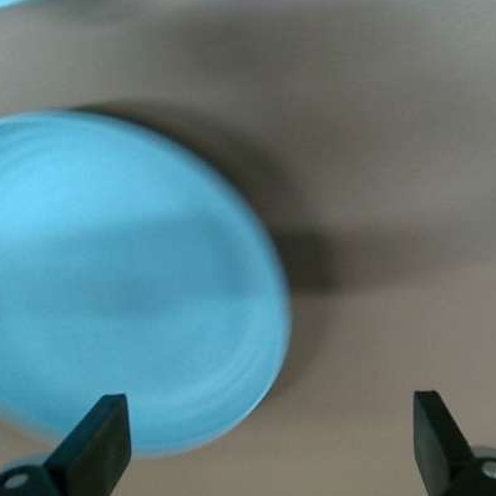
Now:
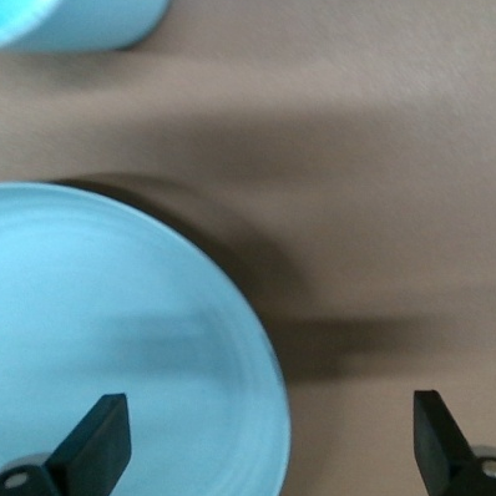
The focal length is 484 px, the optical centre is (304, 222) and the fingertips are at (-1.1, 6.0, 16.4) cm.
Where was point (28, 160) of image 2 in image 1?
[42, 89]
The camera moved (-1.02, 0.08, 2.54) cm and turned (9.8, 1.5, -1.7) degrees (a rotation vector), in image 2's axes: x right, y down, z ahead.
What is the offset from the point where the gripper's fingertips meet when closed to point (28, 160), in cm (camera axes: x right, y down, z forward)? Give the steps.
Match in image 1: (42, 89)
Lens distortion: small
With the camera's turn undone = (42, 89) rotated by (-9.8, -1.5, 1.7) degrees = (37, 166)
Parallax in x = 37 - 28 = 9 px, too small to triangulate
Depth ~ 20.5 cm
Right of the camera = (x - centre x) * depth / focal length = (28 - 304) * 20.5 / 484 = -11.7 cm
Down from the camera = (y - centre y) * depth / focal length = (160 - 222) * 20.5 / 484 = -2.6 cm
From the fingertips = (right, down, depth) - fingertips = (-11.7, -2.6, 20.5) - (-1.1, 6.0, 16.4) = (-10.6, -8.6, 4.1) cm
Would the fingertips close on that exact spot? no
